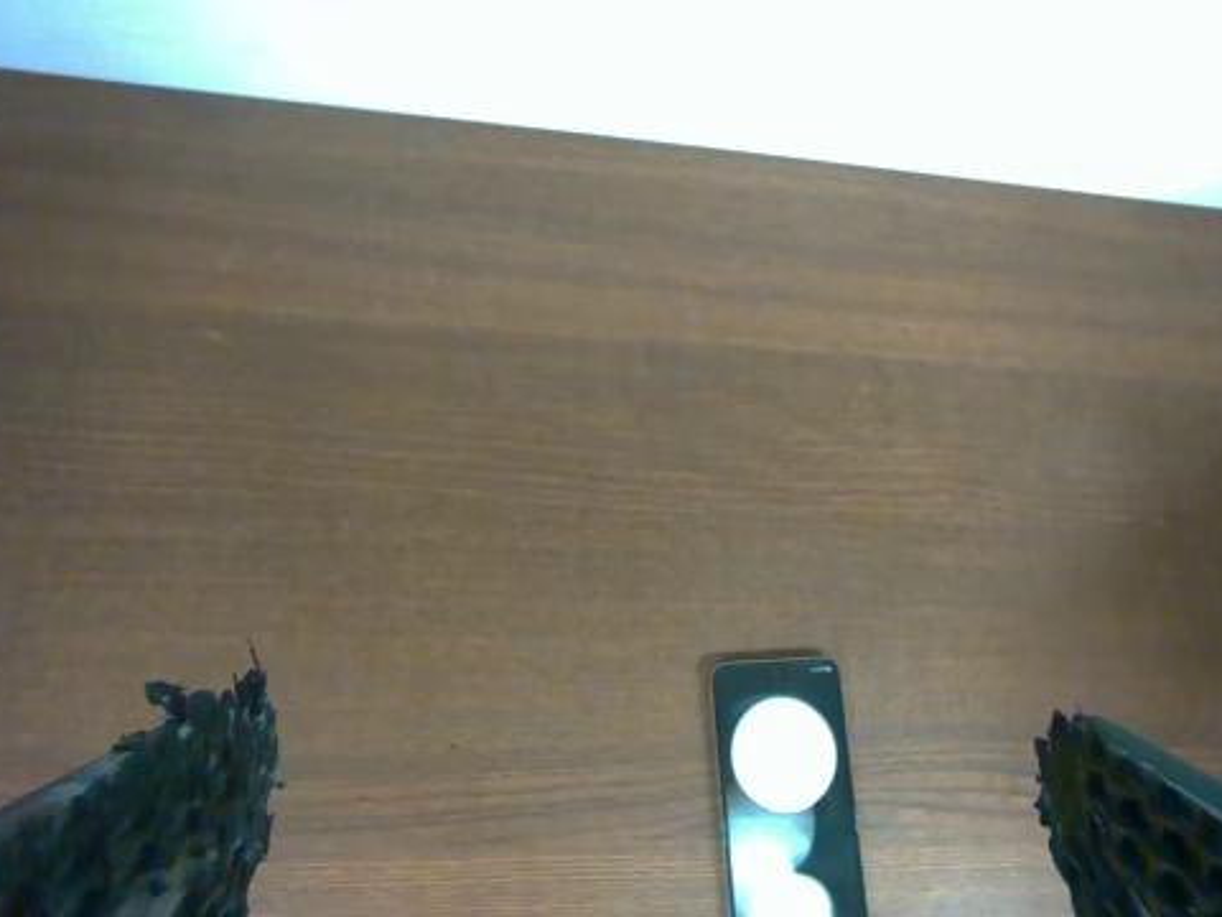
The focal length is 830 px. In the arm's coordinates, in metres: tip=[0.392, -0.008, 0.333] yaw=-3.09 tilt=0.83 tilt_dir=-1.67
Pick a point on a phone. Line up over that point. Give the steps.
Phone: at (790, 836)
Spot straight below the gripper: (556, 770)
Error right in the image ≈ 0.119 m
Error up in the image ≈ -0.030 m
Image right, in the arm's axes = (cos(yaw), sin(yaw)) = (cos(-3.09), sin(-3.09)) = (-0.999, -0.052)
Image up, in the arm's axes = (-sin(yaw), cos(yaw)) = (0.052, -0.999)
Move = error right · image right + error up · image up = 0.119 · (-0.999, -0.052) + (-0.030) · (0.052, -0.999) = (-0.120, 0.024) m
Goal = tip + move = (0.392, -0.008) + (-0.120, 0.024) = (0.272, 0.016) m
Length of the move = √((-0.120)² + 0.024²) = 0.122 m
Lined up to begin with (within 0.02 m)? 0.122 ≥ 0.02, so no
